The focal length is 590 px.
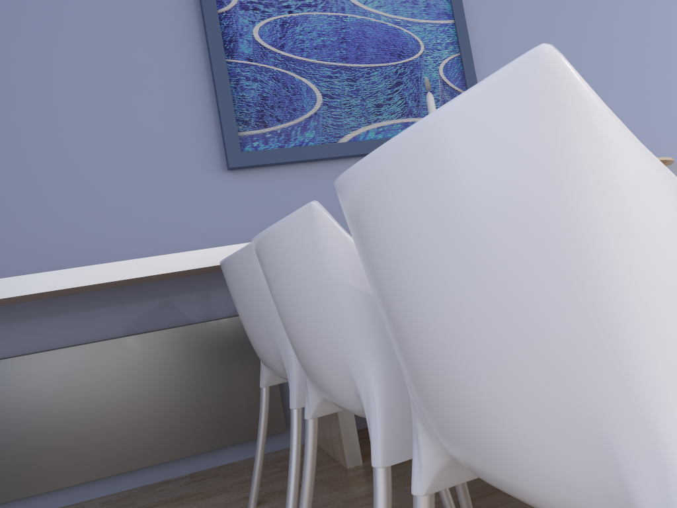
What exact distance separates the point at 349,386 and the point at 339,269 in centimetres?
21

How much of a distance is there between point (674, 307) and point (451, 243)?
6.4 inches

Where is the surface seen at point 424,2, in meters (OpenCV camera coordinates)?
(0.41, -1.20, 2.79)

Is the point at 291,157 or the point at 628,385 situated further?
the point at 291,157

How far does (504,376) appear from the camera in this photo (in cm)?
47

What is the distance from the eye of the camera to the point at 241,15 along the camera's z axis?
8.23ft

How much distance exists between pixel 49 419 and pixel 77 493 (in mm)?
317

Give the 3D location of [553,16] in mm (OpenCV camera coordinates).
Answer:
(1134, -1256, 3099)

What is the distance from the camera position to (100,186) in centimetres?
234

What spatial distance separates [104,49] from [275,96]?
71 centimetres

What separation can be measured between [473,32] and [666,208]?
9.20 feet

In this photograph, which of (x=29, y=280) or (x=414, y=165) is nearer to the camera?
(x=414, y=165)

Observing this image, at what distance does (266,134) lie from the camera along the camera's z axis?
8.18 feet

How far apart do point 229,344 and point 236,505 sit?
65 centimetres

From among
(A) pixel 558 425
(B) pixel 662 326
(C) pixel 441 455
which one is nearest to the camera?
(B) pixel 662 326

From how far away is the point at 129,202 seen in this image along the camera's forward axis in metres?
2.37

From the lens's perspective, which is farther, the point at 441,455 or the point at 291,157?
the point at 291,157

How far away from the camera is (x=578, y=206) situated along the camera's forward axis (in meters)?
0.39

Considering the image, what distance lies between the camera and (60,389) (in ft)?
7.07

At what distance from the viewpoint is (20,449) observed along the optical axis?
2.10m

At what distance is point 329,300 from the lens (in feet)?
3.13

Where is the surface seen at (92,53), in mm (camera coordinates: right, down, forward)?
(-996, -811, 2376)

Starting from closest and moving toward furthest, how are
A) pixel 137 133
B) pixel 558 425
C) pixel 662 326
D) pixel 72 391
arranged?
pixel 662 326
pixel 558 425
pixel 72 391
pixel 137 133
